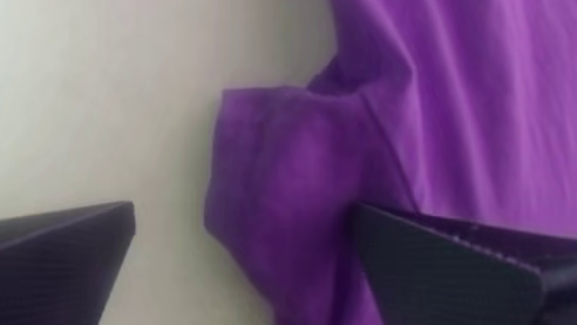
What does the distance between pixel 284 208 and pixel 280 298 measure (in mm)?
29

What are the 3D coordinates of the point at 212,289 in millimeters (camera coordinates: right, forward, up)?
(-25, 132, -44)

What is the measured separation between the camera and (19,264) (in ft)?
0.184

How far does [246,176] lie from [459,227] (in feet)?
0.203

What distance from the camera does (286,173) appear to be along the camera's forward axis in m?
0.110

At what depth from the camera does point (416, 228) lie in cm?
8.0

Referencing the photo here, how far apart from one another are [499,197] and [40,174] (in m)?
0.161

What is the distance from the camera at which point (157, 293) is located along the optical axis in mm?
131

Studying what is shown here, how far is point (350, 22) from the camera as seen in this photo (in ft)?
0.385

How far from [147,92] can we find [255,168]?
0.050 meters

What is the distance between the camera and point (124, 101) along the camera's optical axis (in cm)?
13.2

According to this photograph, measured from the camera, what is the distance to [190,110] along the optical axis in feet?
0.435

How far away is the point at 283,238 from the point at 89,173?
2.88 inches

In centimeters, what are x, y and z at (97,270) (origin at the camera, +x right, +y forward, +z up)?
(-4.4, 8.6, -2.7)

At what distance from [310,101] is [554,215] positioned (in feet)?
0.335

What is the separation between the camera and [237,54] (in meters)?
0.133

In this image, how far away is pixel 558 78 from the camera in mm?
127

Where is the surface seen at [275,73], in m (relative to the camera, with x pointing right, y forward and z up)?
(-0.004, 0.134, 0.030)
